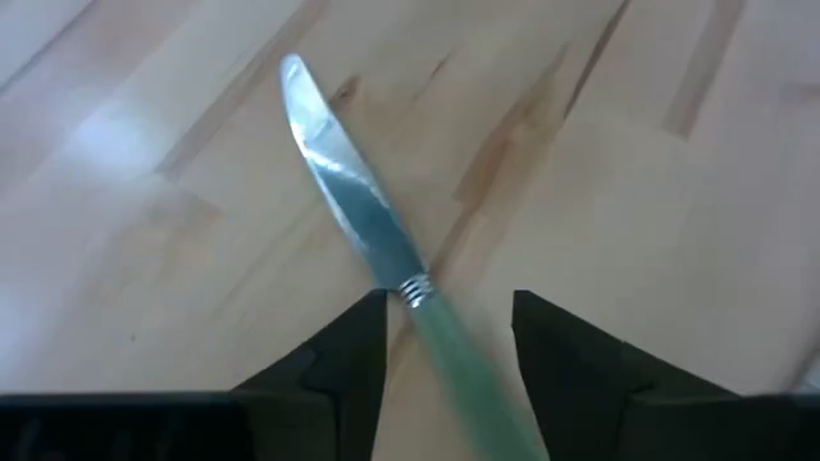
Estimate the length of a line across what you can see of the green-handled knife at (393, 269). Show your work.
True size ~ 1.7 cm
Edge pixels: (376, 280), (418, 255)
Apparent size = sqrt((418 - 376)**2 + (280 - 255)**2) = 49 px
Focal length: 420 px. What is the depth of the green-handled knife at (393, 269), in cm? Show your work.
Depth = focal length * true size / apparent size = 420 * 1.7 / 49 = 14.6 cm
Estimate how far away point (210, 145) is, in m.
0.17
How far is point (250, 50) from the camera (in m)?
0.18
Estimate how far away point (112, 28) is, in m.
0.19
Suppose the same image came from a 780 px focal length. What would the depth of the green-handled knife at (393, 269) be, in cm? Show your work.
Depth = focal length * true size / apparent size = 780 * 1.7 / 49 = 27.1 cm
